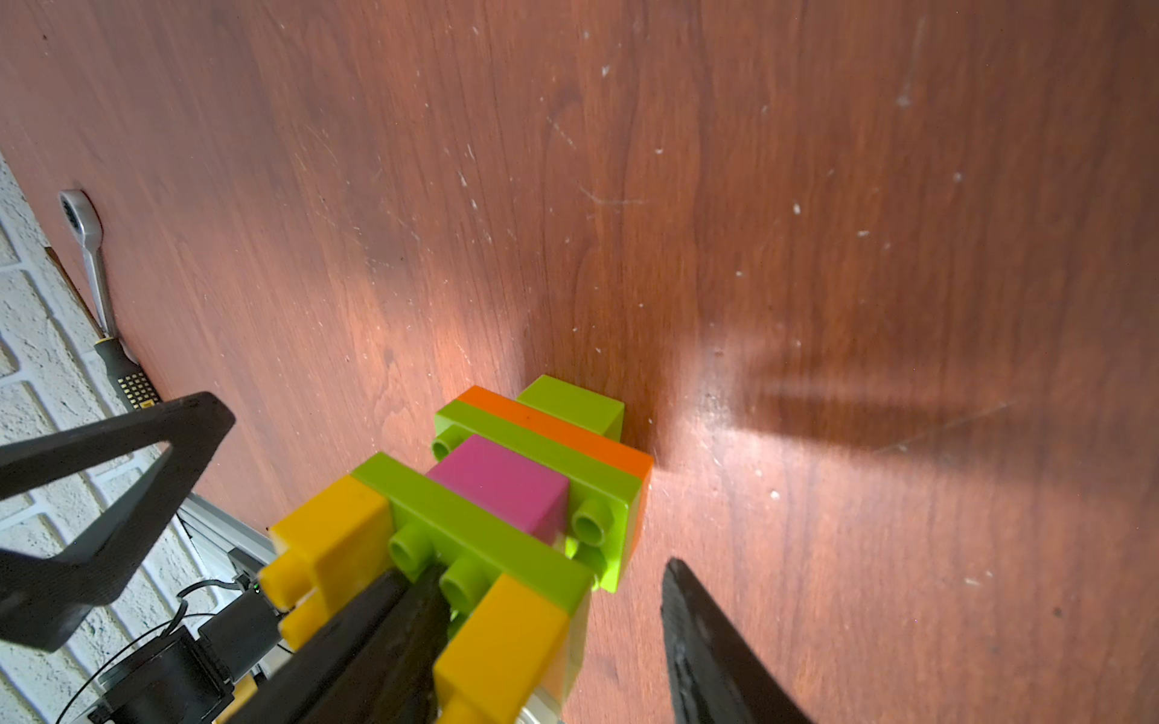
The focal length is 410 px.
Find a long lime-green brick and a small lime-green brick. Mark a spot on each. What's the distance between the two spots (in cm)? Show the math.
Long lime-green brick: pixel (465, 531), depth ≈ 8.3 cm
Small lime-green brick: pixel (557, 398), depth ≈ 13.2 cm
Gap across the image ≈ 2.8 cm
Depth gap = 13.2 - 8.3 = 4.9 cm
Total distance = √(gap across the image² + depth gap²) = √(2.8² + 4.9²) = 5.6 cm
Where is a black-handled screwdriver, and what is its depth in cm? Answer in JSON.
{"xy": [127, 375], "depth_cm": 41.9}
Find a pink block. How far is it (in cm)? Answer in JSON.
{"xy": [517, 489], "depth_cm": 9.7}
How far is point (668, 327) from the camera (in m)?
0.114
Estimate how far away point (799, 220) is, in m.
0.090
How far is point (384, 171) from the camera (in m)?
0.148
